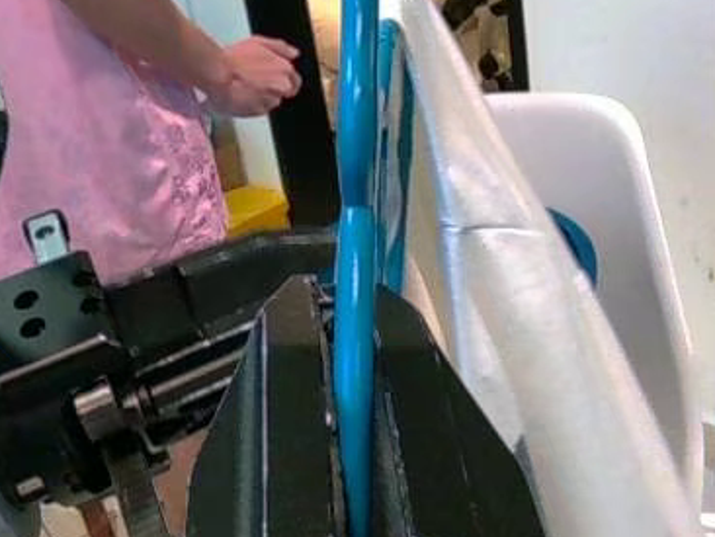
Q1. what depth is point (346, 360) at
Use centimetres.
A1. 7.8 centimetres

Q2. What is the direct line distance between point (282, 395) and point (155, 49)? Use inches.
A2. 27.1 inches

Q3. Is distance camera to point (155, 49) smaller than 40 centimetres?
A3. No

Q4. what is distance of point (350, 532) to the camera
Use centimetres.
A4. 7.2 centimetres

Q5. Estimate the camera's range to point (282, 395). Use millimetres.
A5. 77 millimetres

